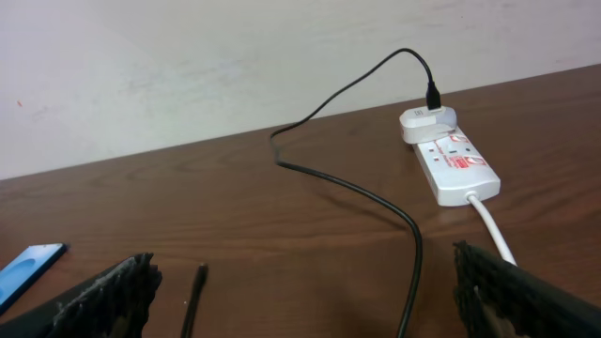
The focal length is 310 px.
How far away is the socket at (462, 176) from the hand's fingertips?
12 inches
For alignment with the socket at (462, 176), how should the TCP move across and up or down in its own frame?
7 inches right / 3 inches down
